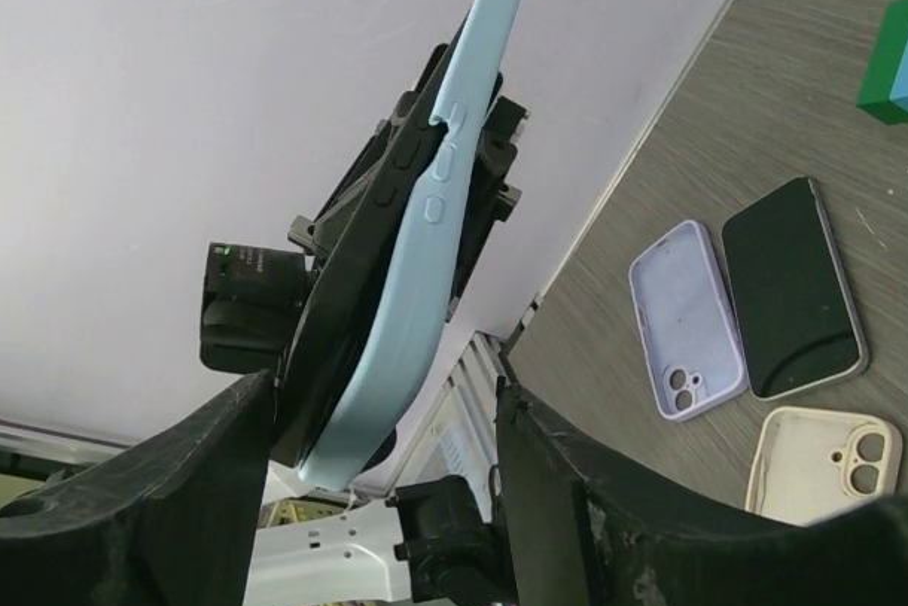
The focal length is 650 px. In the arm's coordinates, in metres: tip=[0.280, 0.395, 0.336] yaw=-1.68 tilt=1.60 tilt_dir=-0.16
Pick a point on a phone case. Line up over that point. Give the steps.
Phone case: at (691, 346)
Spot straight below the gripper: right of the picture
Error right in the picture ~ -0.110 m
Error up in the picture ~ 0.220 m
Picture right, in the arm's axes = (cos(yaw), sin(yaw)) = (cos(-1.68), sin(-1.68)) = (-0.109, -0.994)
Picture up, in the arm's axes = (-sin(yaw), cos(yaw)) = (0.994, -0.109)
Move = error right * picture right + error up * picture up = -0.110 * (-0.109, -0.994) + 0.220 * (0.994, -0.109) = (0.231, 0.085) m
Goal = tip + move = (0.280, 0.395) + (0.231, 0.085) = (0.511, 0.480) m
Length of the move = sqrt(0.231**2 + 0.085**2) = 0.246 m
Lined up before the move (within 0.02 m)? 0.246 >= 0.02, so no
